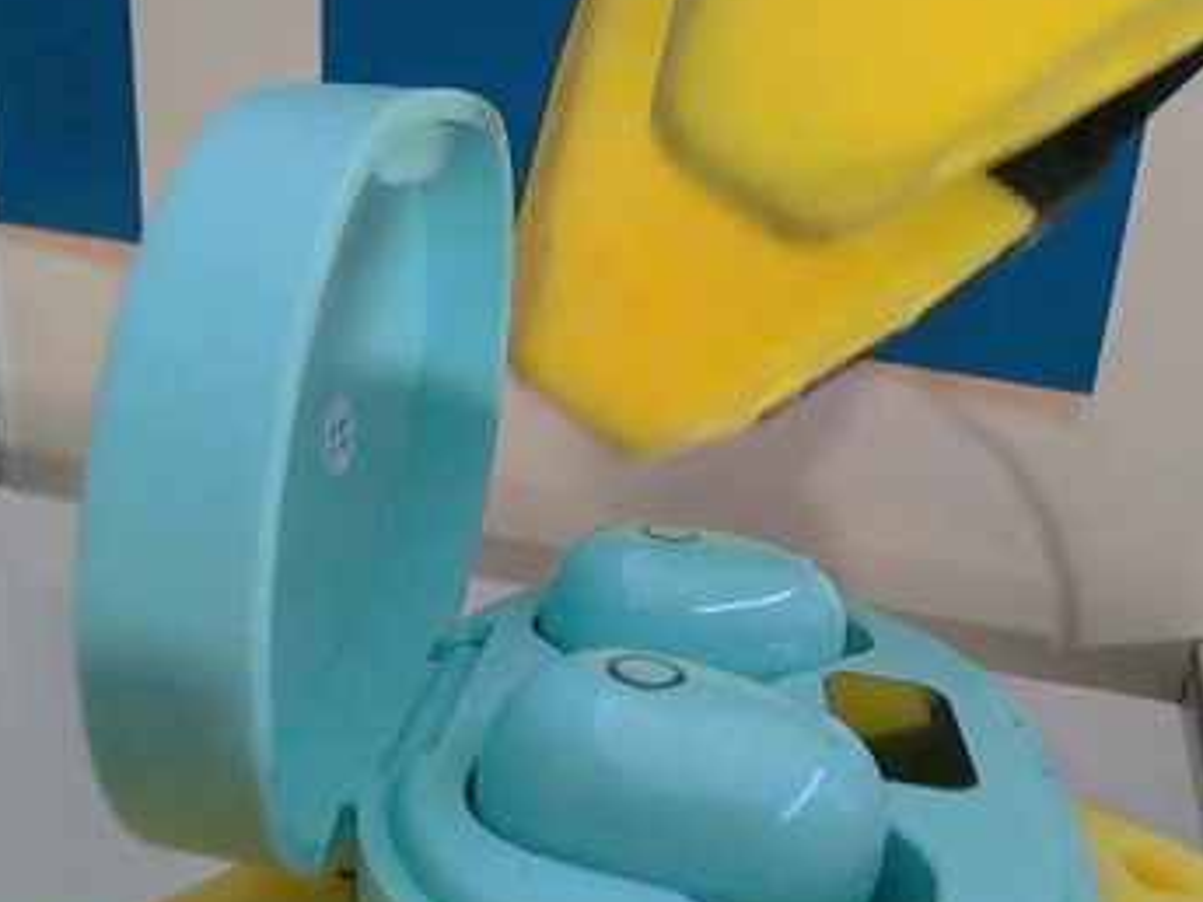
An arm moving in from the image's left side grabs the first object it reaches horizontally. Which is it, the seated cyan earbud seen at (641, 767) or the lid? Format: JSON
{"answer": "the lid"}

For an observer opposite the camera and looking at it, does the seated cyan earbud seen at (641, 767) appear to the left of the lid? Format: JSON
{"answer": "yes"}

